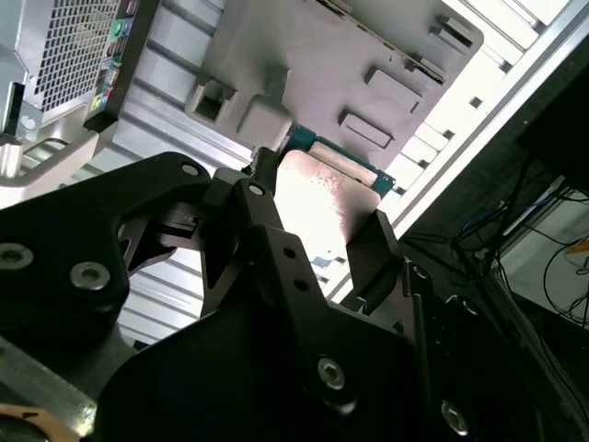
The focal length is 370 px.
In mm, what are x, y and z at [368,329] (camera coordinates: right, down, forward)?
(18, 27, 88)

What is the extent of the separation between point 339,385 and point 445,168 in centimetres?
38.7

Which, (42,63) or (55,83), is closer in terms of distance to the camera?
(42,63)

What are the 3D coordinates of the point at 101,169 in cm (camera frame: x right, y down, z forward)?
(-21.7, -5.5, 41.1)

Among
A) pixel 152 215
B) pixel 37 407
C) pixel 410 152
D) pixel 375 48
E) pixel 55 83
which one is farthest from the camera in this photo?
pixel 410 152

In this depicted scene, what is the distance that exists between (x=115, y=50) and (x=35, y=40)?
0.399ft

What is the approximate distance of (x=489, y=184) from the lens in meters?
1.330

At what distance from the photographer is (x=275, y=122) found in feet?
0.760

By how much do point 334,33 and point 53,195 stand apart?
1.026 feet

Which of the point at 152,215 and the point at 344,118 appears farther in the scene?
the point at 344,118

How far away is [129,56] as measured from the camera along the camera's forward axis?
0.329 metres

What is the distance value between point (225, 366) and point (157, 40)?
0.354m

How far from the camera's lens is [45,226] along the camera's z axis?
6.9cm

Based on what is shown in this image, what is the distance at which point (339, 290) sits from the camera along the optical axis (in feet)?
1.654

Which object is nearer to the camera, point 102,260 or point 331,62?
point 102,260

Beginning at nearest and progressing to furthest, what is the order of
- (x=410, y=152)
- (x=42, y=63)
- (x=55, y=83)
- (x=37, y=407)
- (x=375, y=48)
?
(x=37, y=407) < (x=42, y=63) < (x=55, y=83) < (x=375, y=48) < (x=410, y=152)

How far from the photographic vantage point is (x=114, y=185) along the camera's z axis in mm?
88

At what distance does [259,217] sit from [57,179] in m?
0.259

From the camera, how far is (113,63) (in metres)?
0.320

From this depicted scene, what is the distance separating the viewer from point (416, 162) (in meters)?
0.402

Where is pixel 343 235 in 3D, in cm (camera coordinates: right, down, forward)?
(2.1, 0.7, 15.6)

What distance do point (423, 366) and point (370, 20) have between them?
0.323 meters

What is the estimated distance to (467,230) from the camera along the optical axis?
4.381 feet
